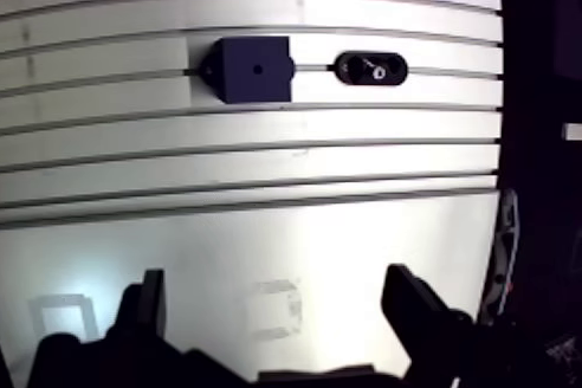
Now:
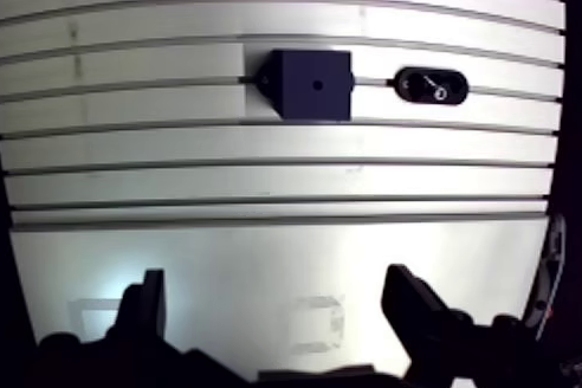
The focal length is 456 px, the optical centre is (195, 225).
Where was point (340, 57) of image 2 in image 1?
[278, 41]
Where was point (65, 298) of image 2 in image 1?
[25, 297]
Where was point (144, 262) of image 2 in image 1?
[103, 255]
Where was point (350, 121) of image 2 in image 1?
[293, 105]
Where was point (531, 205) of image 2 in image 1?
[481, 180]
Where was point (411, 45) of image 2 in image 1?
[348, 31]
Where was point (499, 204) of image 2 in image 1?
[448, 180]
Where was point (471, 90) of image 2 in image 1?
[411, 71]
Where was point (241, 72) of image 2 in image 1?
[186, 65]
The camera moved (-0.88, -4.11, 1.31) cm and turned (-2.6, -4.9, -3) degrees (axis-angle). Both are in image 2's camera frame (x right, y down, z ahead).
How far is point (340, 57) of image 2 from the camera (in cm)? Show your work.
Match in image 1: (278, 41)
Lens distortion: too large to triangulate
Estimated depth ≈ 43.0 cm
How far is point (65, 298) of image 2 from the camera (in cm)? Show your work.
Match in image 1: (25, 297)
Lens distortion: too large to triangulate
Estimated depth ≈ 62.3 cm
